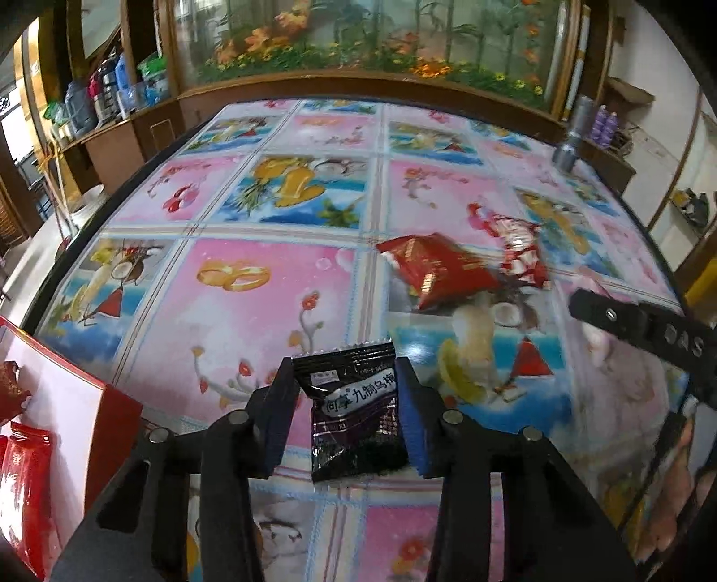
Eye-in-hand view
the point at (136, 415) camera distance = 9.6 centimetres.
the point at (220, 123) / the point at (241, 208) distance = 28.8 centimetres.
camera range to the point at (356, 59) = 85.2 centimetres.
